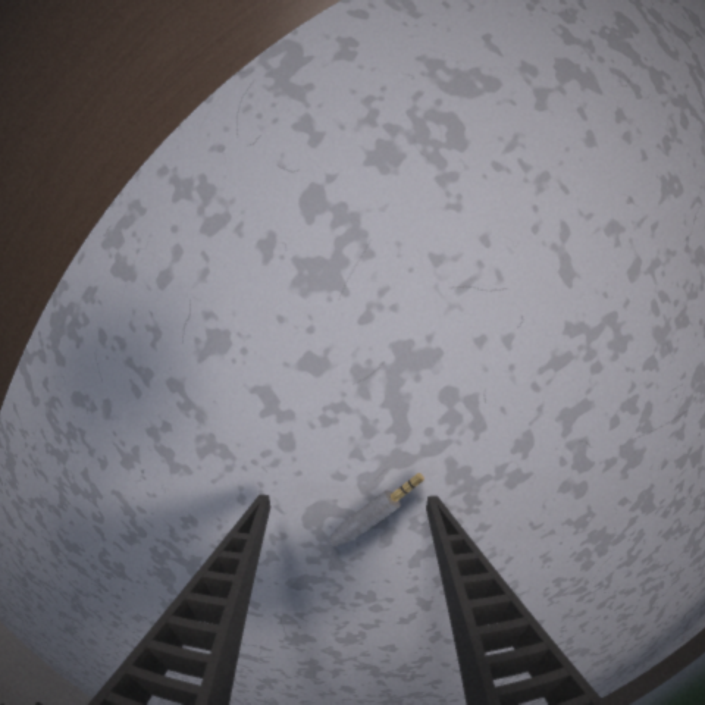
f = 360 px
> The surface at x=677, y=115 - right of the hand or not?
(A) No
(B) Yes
B
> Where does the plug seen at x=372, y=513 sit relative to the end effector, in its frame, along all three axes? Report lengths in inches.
0.3 inches right, 0.2 inches down, 0.0 inches forward
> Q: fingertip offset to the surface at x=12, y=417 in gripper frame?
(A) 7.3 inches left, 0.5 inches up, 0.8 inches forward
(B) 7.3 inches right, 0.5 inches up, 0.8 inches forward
A
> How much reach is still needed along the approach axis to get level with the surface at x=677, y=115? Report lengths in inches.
0.5 inches
